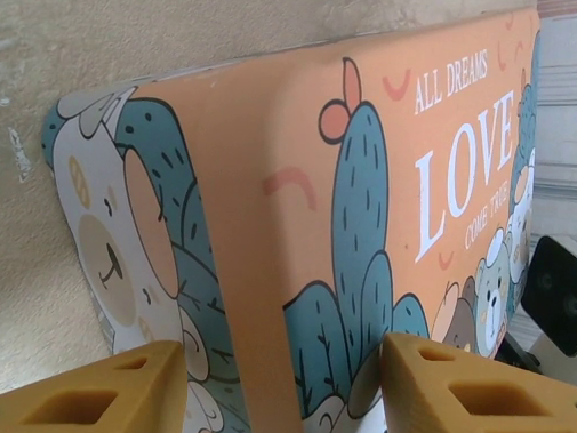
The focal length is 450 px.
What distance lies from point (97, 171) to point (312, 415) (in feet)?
0.201

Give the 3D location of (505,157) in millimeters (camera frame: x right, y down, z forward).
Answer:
(76, -21, 156)

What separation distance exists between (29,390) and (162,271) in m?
0.029

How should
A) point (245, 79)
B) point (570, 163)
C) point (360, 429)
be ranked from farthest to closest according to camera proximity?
point (570, 163) > point (360, 429) > point (245, 79)

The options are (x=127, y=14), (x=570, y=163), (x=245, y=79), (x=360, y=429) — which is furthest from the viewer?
(x=570, y=163)

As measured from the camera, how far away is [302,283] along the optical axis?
2.66 inches

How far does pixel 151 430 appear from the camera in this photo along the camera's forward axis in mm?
73

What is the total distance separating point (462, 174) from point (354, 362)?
6.4 centimetres

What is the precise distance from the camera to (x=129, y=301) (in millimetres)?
102

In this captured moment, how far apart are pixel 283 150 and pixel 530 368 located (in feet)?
0.723

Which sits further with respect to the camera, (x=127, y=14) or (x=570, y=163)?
(x=570, y=163)

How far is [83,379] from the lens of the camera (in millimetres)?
74

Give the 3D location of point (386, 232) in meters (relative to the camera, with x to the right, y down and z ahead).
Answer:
(0.019, 0.003, 0.087)

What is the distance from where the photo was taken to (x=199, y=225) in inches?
2.85

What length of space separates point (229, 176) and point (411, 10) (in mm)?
226

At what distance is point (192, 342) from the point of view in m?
0.089

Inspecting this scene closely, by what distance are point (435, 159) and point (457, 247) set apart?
0.101 feet

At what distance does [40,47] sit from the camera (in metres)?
0.098

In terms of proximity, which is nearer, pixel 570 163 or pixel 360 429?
pixel 360 429

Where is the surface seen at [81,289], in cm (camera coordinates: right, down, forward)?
(-5.4, 1.9, 11.6)

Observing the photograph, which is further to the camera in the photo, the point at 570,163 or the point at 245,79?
the point at 570,163

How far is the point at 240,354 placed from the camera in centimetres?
7.9

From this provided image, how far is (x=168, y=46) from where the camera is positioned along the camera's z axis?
0.411ft
